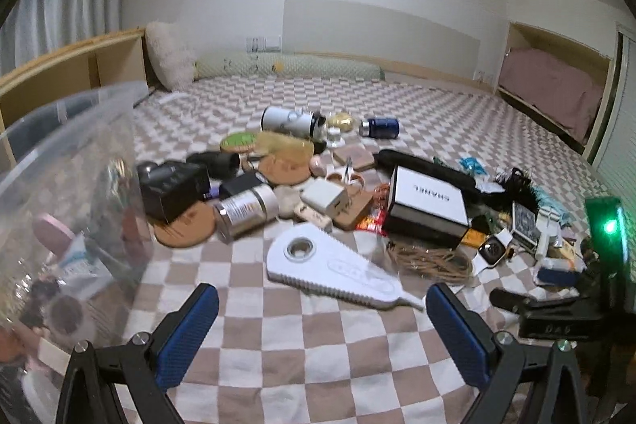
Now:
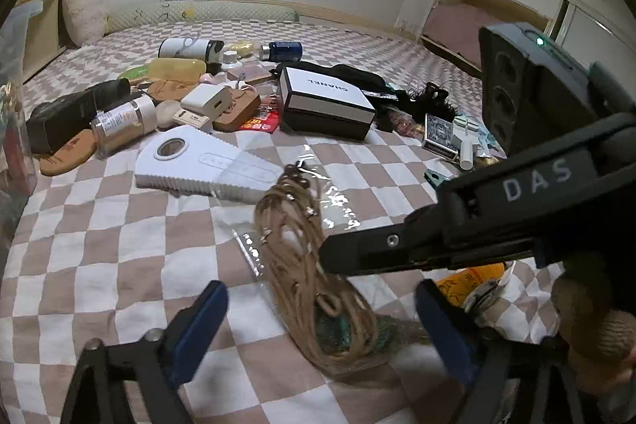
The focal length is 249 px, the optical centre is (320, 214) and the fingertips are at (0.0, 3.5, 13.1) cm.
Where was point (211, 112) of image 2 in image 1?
[332, 211]
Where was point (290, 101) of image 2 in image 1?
[393, 208]
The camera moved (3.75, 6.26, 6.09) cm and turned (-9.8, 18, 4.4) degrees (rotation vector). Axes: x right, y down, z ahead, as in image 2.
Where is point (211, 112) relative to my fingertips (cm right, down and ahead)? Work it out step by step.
In image 1: (332, 211)
Lens distortion: too large to triangulate
Depth by eye ≈ 25.0 cm
Right of the camera ≈ -12.5 cm
Down from the camera ≈ -11.8 cm
Offset = (right, down, depth) - fingertips = (-12.5, -11.8, 25.0) - (0.0, 3.5, 13.1) = (-12.5, -15.3, 11.9) cm
Between the fingers? no
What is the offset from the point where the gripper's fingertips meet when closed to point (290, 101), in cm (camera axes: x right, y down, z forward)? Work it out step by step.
In image 1: (393, 208)
Lens distortion: too large to triangulate
Depth by eye ≈ 25.5 cm
Right of the camera ≈ -3.3 cm
Down from the camera ≈ -12.6 cm
Offset = (right, down, depth) - fingertips = (-3.3, -12.6, 25.5) - (0.0, 3.5, 13.1) = (-3.3, -16.1, 12.4) cm
Between the fingers? no
